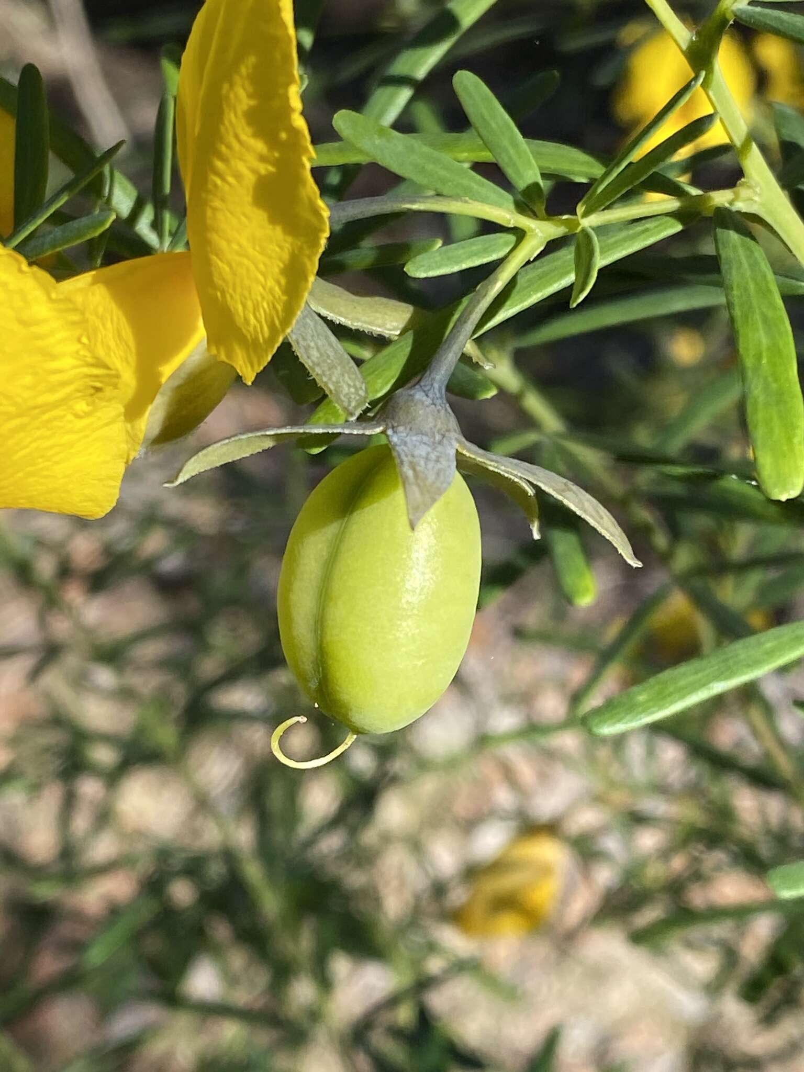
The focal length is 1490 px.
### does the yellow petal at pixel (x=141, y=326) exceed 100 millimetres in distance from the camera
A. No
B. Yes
A. No

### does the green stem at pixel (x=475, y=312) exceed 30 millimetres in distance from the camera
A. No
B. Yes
B. Yes

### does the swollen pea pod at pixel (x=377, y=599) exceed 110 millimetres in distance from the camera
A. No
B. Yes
A. No

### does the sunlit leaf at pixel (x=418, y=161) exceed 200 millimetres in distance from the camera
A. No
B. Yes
A. No

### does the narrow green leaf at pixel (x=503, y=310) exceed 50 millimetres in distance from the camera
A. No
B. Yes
B. Yes

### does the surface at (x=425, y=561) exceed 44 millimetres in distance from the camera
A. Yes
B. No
A. Yes

